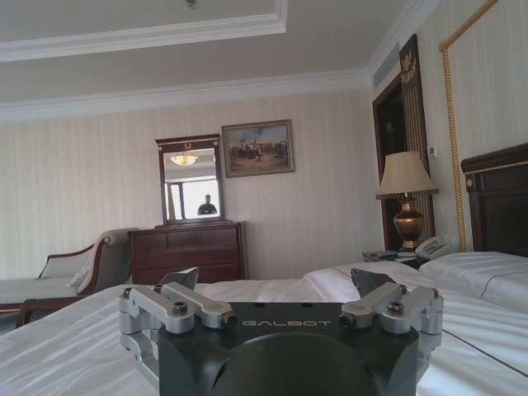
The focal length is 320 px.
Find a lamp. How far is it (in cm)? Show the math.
Pixel: (406, 176)
Edge pixels: (389, 154), (423, 228)
Size in pixels = sqrt((423 - 389)**2 + (228 - 154)**2) = 81 px
True size ~ 58.3 cm
Depth = focal length * true size / size in pixels = 320 * 58.3 / 81 = 230.3 cm
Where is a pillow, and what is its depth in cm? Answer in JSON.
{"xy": [493, 276], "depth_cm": 121.8}
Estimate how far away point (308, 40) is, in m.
2.930
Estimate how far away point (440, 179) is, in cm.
230.9
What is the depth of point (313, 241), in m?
3.657
